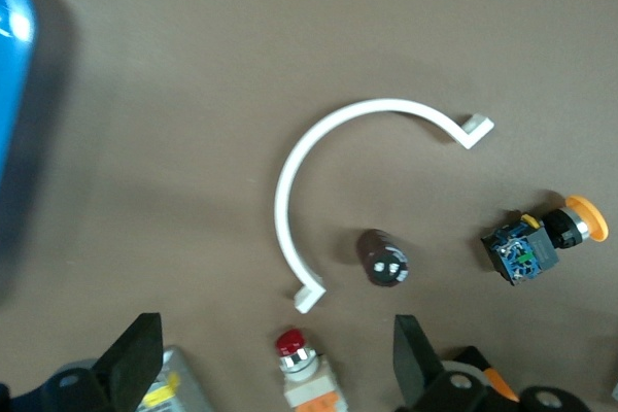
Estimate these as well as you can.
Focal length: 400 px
**Is the capacitor at (383,260) to your left, gripper-wise?
a) No b) Yes**
a

**What's the horizontal offset of the blue tray at (3,22) from the tool tip in this view?
a) right by 20.4 cm b) left by 20.4 cm**
b

**If we only count the gripper's forward direction, how far is the capacitor at (383,260) from the fingertips?
a) 10.8 cm b) 7.4 cm c) 5.0 cm d) 15.8 cm**
a

**How far is the blue tray at (3,22) beyond where the jaws currently end, along the gripper axis?
a) 13.3 cm b) 26.0 cm**
a

